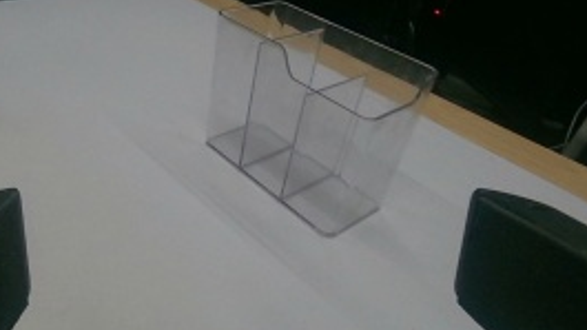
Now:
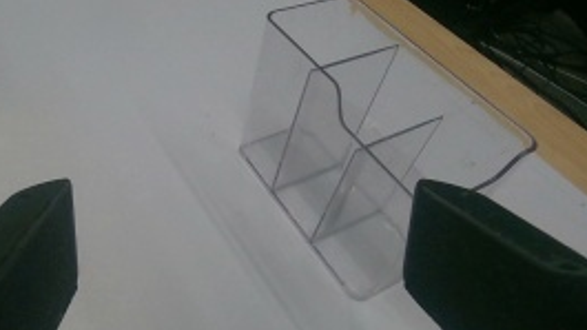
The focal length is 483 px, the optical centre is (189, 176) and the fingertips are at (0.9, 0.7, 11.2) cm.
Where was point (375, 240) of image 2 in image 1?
[332, 193]
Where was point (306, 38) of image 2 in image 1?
[253, 24]
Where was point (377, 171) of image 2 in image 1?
[330, 107]
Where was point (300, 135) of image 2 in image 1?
[255, 127]
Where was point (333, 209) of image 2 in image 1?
[292, 174]
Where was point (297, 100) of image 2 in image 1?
[252, 73]
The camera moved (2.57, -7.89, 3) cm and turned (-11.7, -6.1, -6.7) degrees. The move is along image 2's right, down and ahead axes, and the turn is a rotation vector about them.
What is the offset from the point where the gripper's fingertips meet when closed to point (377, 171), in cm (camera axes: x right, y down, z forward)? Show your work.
In image 1: (330, 107)
Lens distortion: small
Corrected for the turn = (330, 107) rotated by (11.7, 6.1, 6.7) degrees = (411, 19)
Parallax in y = 19 - 171 = -152 px
Pixels from centre = 19 - 176 = -157 px
Depth = (focal length * move down - pixels from centre * move ahead) / parallax = (483 * (-7.89) - (-157) * 3) / (-152) = (-3810.87 - (-471)) / (-152) = -3339.87 / (-152) = 22.0 cm
Right of the camera = (x - centre x) * depth / focal length = (377 - 189) * 22.0 / 483 = 8.6 cm
Down from the camera = (y - centre y) * depth / focal length = (171 - 176) * 22.0 / 483 = -0.2 cm
From the fingertips = (right, down, depth) - fingertips = (8.6, -0.2, 22.0) - (0.9, 0.7, 11.2) = (7.7, -0.9, 10.8) cm
Between the fingers? no
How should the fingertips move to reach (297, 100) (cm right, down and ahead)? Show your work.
In image 1: (252, 73)
Lens distortion: small
Corrected for the turn = (252, 73) rotated by (11.7, 6.1, 6.7) degrees = (330, -28)
Parallax in y = -28 - 100 = -128 px
Pixels from centre = -28 - 176 = -204 px
Depth = (focal length * move down - pixels from centre * move ahead) / parallax = (483 * (-7.89) - (-204) * 3) / (-128) = (-3810.87 - (-612)) / (-128) = -3198.87 / (-128) = 25.0 cm
Right of the camera = (x - centre x) * depth / focal length = (297 - 189) * 25.0 / 483 = 5.6 cm
Down from the camera = (y - centre y) * depth / focal length = (100 - 176) * 25.0 / 483 = -3.9 cm
From the fingertips = (right, down, depth) - fingertips = (5.6, -3.9, 25.0) - (0.9, 0.7, 11.2) = (4.7, -4.6, 13.8) cm
Between the fingers? no
